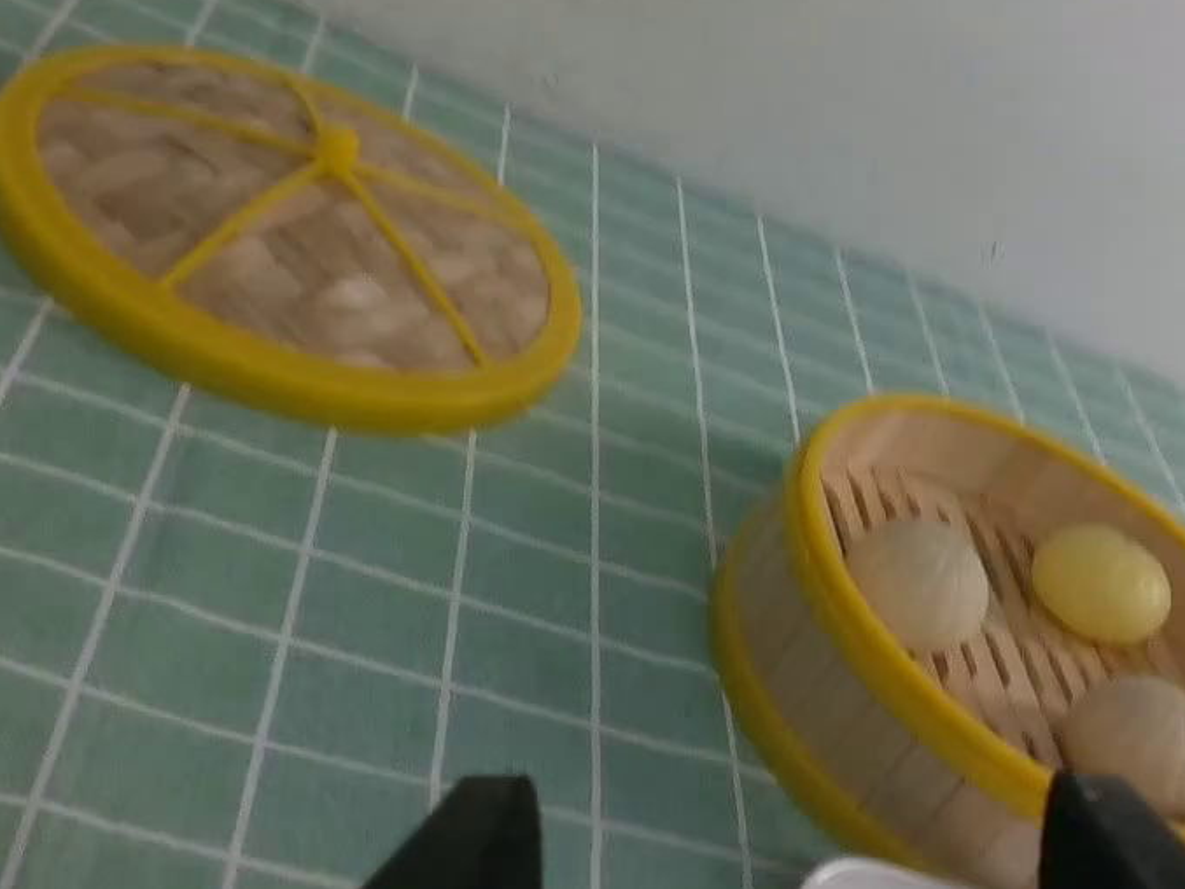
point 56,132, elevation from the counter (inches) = 0.9
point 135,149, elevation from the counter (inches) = 1.1
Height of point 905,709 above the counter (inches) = 2.2
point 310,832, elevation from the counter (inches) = 0.0
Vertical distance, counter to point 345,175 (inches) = 1.5
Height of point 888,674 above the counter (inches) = 2.4
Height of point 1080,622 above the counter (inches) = 1.5
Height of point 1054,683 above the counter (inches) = 1.1
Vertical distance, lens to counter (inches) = 12.9
